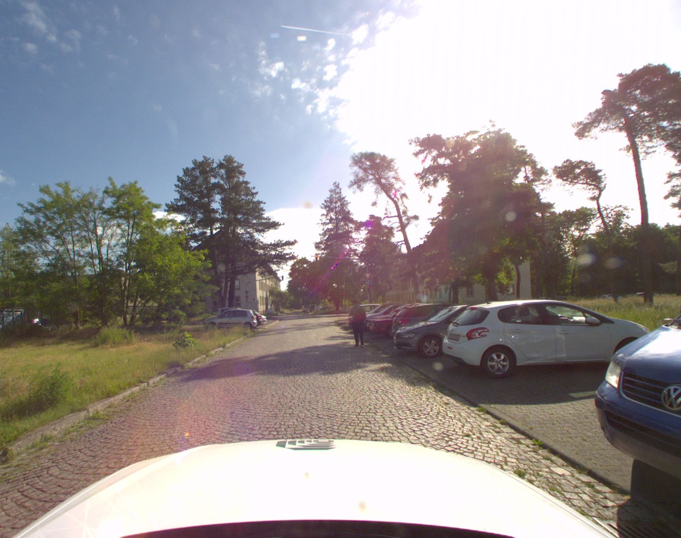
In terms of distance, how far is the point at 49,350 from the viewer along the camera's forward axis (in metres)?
12.9

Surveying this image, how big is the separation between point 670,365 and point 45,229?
2857 centimetres

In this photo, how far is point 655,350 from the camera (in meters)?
3.02

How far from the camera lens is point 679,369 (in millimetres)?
2696

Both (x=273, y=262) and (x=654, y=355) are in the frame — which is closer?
(x=654, y=355)

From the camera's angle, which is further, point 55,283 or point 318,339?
point 55,283

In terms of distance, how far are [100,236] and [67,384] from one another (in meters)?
19.6

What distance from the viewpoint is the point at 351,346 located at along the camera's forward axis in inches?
509

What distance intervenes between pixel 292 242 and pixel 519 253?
24.7 m

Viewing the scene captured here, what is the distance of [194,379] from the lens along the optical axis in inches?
291

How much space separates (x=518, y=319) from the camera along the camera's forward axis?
24.4ft

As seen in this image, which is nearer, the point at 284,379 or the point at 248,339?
the point at 284,379

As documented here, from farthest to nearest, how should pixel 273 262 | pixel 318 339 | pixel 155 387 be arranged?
pixel 273 262 > pixel 318 339 > pixel 155 387

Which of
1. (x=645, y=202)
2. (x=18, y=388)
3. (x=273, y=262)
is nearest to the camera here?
(x=18, y=388)

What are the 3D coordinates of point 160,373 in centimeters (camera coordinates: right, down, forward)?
(-434, 246, 789)

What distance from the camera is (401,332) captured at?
10.6m

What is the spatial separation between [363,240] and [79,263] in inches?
1863

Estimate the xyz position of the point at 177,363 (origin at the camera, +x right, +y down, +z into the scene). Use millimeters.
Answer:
(-4526, 2565, 9142)

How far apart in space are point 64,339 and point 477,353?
19522 mm

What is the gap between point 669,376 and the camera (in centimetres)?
272

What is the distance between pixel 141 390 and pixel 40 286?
60.1 feet

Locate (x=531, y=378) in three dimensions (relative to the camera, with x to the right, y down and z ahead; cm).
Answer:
(356, 208, 702)

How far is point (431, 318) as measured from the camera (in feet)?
35.7
